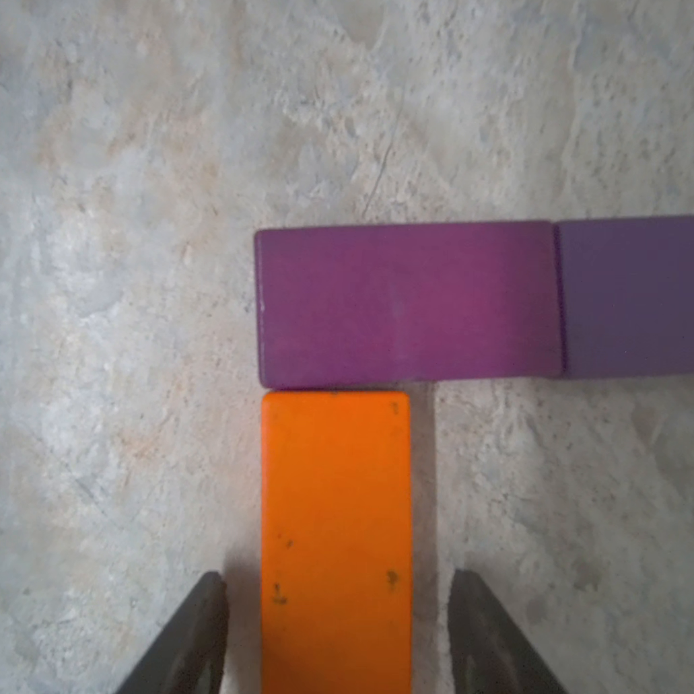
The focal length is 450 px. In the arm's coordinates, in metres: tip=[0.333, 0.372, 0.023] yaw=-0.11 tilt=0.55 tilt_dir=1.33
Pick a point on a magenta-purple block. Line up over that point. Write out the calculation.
Magenta-purple block: at (408, 303)
Spot straight below the gripper: (338, 591)
Offset right in the image ≈ 0.013 m
Offset up in the image ≈ 0.056 m
Image right, in the arm's axes = (cos(yaw), sin(yaw)) = (cos(-0.11), sin(-0.11)) = (0.994, -0.110)
Image up, in the arm's axes = (-sin(yaw), cos(yaw)) = (0.110, 0.994)
Move = offset right × image right + offset up × image up = 0.013 × (0.994, -0.110) + 0.056 × (0.110, 0.994) = (0.019, 0.054) m
New position = tip + move = (0.333, 0.372) + (0.019, 0.054) = (0.352, 0.426) m
Length of the move = √(0.019² + 0.054²) = 0.057 m
Lined up before the move (within 0.02 m)? 0.057 ≥ 0.02, so no
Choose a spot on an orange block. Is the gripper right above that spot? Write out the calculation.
Orange block: at (335, 535)
Spot straight below the gripper: (338, 591)
Offset right in the image ≈ -0.002 m
Offset up in the image ≈ 0.014 m
Image right, in the arm's axes = (cos(yaw), sin(yaw)) = (cos(-0.11), sin(-0.11)) = (0.994, -0.110)
Image up, in the arm's axes = (-sin(yaw), cos(yaw)) = (0.110, 0.994)
Move = offset right × image right + offset up × image up = -0.002 × (0.994, -0.110) + 0.014 × (0.110, 0.994) = (0.000, 0.014) m
New position = tip + move = (0.333, 0.372) + (0.000, 0.014) = (0.333, 0.386) m
Length of the move = √(0.000² + 0.014²) = 0.014 m
Lined up (within 0.02 m)? 0.014 < 0.02, so yes
